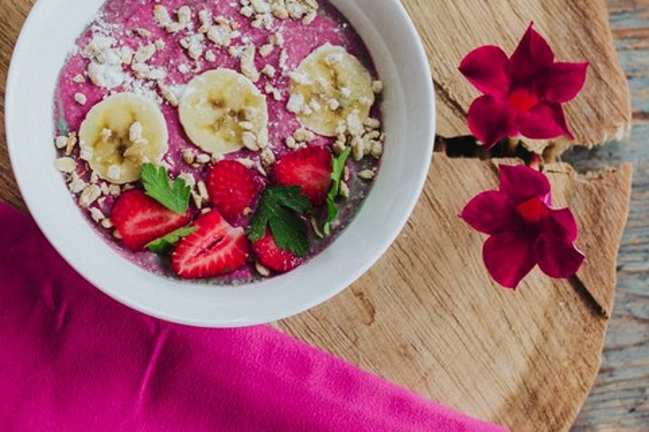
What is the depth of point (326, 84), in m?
0.44
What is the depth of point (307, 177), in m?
0.43
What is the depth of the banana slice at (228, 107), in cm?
43.1
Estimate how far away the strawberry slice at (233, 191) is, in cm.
42.7
